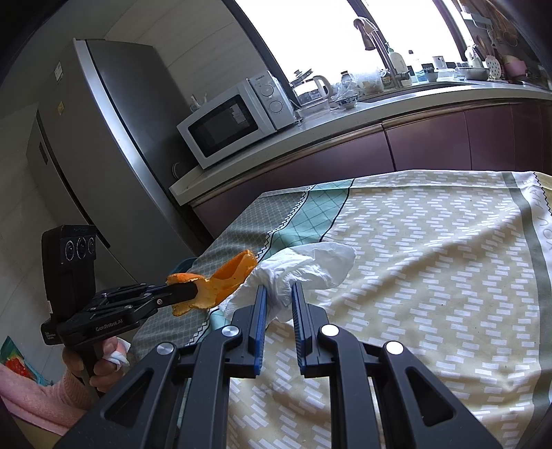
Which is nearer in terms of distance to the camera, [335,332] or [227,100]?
[335,332]

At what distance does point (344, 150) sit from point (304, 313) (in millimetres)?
596

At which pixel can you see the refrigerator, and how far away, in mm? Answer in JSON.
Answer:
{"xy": [114, 137], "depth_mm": 504}

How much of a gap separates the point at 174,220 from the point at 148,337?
1.724 ft

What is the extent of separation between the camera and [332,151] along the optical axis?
58.0cm

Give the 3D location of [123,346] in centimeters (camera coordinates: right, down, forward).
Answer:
(-17.7, 12.3, 17.2)

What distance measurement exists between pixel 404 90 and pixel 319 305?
1.12 meters

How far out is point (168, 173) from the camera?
0.74 metres

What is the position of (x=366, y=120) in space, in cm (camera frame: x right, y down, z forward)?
(25.7, -34.3, 50.2)

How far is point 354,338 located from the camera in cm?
7.4

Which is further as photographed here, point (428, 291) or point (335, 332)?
point (428, 291)

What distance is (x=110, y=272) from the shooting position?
962 millimetres

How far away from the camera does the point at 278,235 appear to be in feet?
1.06

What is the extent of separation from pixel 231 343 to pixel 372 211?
0.26 meters

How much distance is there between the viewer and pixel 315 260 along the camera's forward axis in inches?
5.43

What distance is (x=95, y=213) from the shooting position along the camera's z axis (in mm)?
704

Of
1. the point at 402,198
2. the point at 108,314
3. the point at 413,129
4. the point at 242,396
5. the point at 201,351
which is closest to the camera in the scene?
the point at 201,351

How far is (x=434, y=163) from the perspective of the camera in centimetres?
53.2
